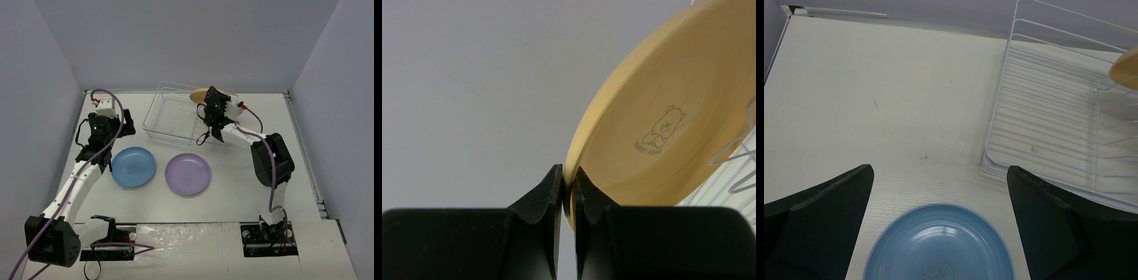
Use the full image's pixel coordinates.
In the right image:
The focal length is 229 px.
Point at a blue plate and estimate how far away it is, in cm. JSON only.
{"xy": [939, 245], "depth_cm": 32.4}
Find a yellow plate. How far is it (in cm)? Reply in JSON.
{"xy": [1126, 65], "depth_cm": 35.9}
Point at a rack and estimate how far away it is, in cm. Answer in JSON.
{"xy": [1051, 116], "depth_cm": 43.5}
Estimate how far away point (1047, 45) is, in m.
0.510
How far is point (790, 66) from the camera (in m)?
0.416
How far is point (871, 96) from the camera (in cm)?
40.9
